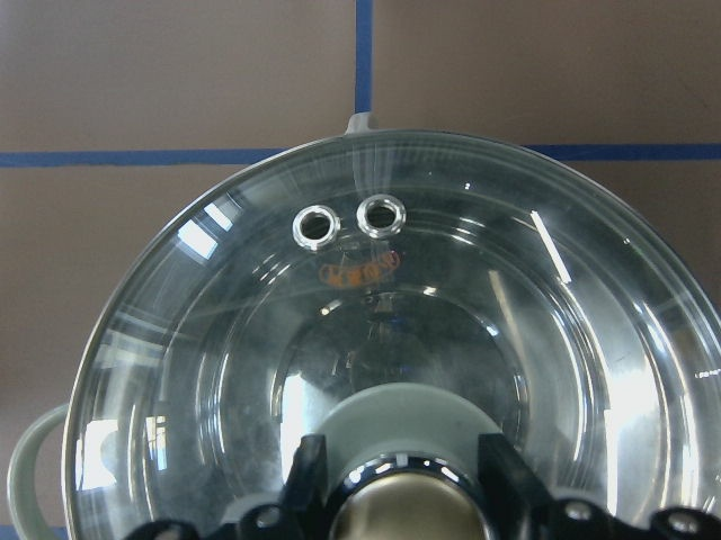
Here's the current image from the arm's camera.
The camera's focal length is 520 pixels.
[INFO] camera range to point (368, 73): 32.1 cm
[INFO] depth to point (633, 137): 31.2 cm
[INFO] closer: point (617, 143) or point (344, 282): Point (344, 282)
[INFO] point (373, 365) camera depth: 23.0 cm
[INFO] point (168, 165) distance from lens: 32.6 cm
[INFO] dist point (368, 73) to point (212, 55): 9.9 cm
